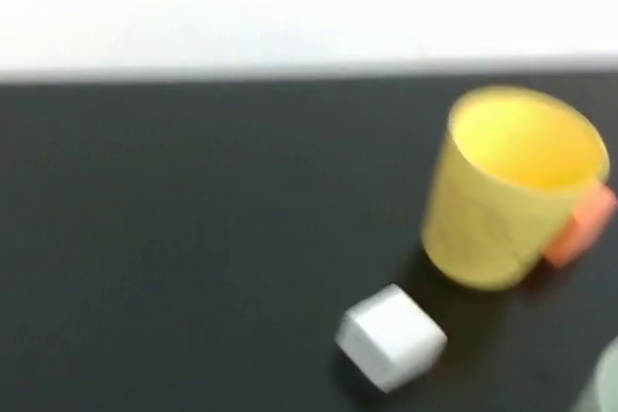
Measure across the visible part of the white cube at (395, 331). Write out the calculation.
Physical span ≈ 4.3 cm
Edge pixels: (360, 368), (420, 307)
Span in the image = √((420 - 360)² + (368 - 307)²) = 86 px
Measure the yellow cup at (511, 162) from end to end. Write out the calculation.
Physical span ≈ 10.4 cm
Edge pixels: (432, 259), (562, 102)
Span in the image = √((562 - 432)² + (259 - 102)²) = 204 px
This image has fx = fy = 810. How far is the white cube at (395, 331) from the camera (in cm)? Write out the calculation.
Distance from the camera = focal length · physical span / span in the image = 810 · 4.3 / 86 = 40.5 cm
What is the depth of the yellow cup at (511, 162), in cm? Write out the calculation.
Distance from the camera = focal length · physical span / span in the image = 810 · 10.4 / 204 = 41.3 cm
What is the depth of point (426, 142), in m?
0.546
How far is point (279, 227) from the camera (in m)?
0.476
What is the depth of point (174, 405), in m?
0.388
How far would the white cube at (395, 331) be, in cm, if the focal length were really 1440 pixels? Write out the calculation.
Distance from the camera = focal length · physical span / span in the image = 1440 · 4.3 / 86 = 72.0 cm
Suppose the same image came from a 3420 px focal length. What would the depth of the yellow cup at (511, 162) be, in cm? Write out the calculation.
Distance from the camera = focal length · physical span / span in the image = 3420 · 10.4 / 204 = 174.4 cm
